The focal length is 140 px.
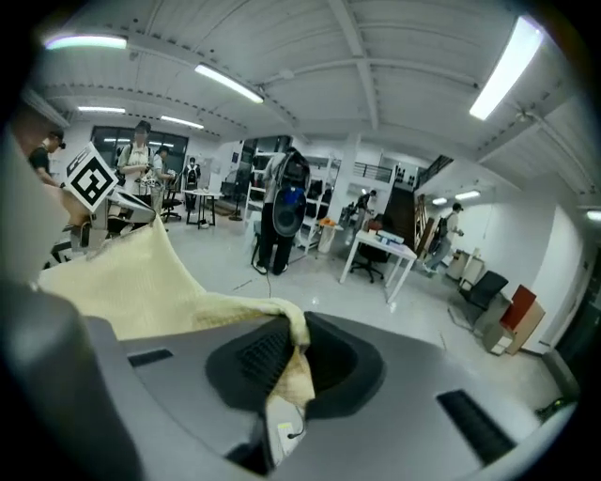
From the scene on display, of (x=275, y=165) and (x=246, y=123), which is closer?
(x=275, y=165)

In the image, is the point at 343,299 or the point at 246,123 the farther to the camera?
the point at 246,123

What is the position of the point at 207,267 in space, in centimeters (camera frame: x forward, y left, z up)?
(159.0, 123.2, -31.6)

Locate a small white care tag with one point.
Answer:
(281, 433)

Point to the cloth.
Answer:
[141, 281]

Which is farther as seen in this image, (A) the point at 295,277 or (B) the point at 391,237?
(A) the point at 295,277

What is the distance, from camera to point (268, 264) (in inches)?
69.85

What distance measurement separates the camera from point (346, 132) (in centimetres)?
242.7

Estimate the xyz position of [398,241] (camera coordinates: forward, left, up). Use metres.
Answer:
(1.571, -1.187, 0.008)

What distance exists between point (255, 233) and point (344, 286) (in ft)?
4.656

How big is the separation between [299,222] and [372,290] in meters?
1.537

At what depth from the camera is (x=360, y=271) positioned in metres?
2.557

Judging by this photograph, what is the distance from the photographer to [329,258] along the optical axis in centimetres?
278.1

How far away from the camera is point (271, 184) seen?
4.647 ft

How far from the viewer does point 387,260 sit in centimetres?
211.7

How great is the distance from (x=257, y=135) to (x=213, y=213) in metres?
2.754

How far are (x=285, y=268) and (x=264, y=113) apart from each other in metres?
3.579

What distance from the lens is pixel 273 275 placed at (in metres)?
1.816

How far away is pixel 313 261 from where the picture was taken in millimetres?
2489
